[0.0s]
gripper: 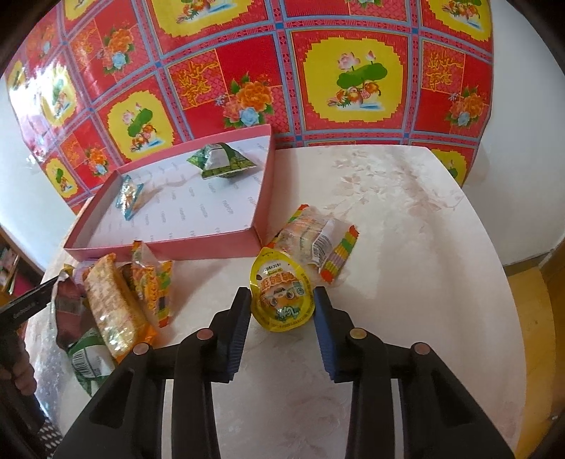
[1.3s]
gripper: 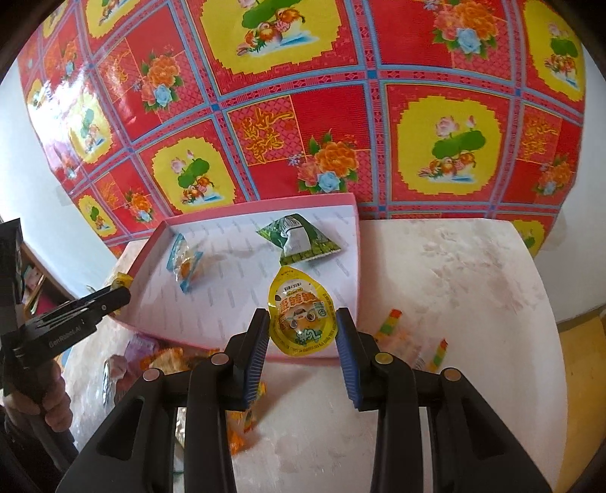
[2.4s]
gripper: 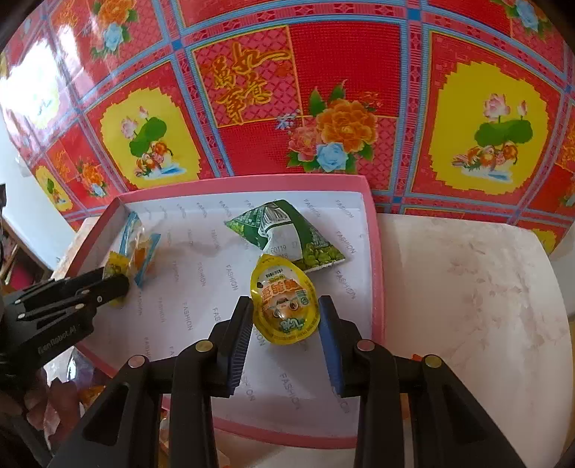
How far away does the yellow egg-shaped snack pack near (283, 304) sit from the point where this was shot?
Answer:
111 millimetres
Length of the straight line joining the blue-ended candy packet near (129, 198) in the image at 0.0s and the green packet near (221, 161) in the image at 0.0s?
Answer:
142 millimetres
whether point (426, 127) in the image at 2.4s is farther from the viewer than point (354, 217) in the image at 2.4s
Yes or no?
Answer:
No
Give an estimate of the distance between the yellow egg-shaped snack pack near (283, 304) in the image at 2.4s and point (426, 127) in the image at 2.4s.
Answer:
144 millimetres
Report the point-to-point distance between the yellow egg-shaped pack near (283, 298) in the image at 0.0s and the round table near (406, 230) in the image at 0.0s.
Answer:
110 millimetres
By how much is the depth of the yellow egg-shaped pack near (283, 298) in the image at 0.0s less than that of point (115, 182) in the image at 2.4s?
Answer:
103 millimetres
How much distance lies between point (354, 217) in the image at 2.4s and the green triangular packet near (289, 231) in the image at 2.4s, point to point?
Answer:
66 millimetres
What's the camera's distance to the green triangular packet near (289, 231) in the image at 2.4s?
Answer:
136 millimetres
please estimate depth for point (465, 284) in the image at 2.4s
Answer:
123 millimetres
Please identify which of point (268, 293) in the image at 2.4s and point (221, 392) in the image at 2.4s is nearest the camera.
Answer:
Point (221, 392) in the image at 2.4s
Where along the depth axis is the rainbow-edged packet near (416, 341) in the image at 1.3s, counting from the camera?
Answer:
136 millimetres
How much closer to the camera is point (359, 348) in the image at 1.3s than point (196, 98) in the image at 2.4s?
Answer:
53 millimetres
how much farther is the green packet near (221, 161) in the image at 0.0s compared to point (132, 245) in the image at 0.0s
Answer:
56 millimetres
